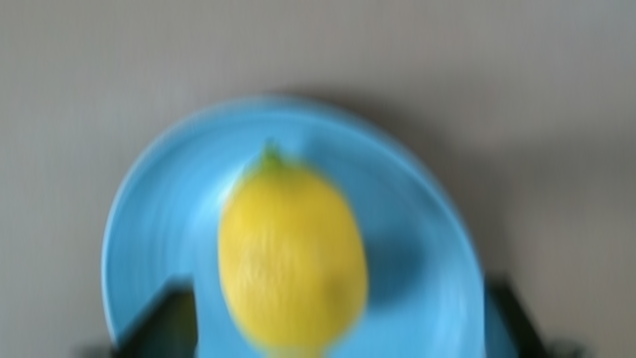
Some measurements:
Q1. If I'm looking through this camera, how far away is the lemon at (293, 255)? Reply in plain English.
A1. Looks like 188 millimeters.

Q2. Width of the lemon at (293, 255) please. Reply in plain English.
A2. Looks like 59 millimeters.

